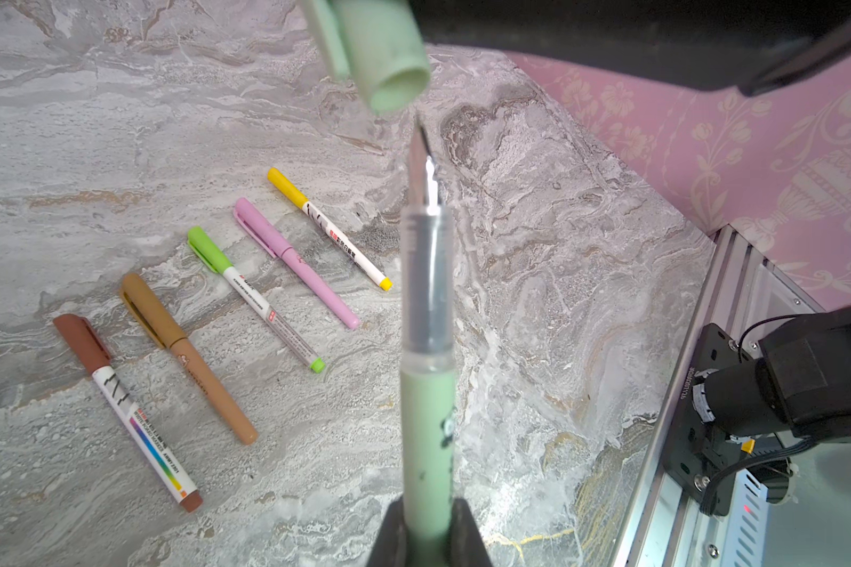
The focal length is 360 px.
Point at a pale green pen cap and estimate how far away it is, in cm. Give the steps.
Location: (383, 48)
Endpoints: (326, 64), (417, 24)
Size in pixels = sqrt((417 - 326)^2 + (64 - 24)^2) = 99 px
Real size ≈ 1.6 cm
Depth = focal length * real size / size in pixels = 360 * 1.6 / 99 = 5.8 cm
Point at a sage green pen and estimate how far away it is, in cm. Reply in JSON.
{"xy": [427, 431], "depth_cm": 7.4}
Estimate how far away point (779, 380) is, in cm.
29.2
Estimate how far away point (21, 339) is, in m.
0.223
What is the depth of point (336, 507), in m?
0.240
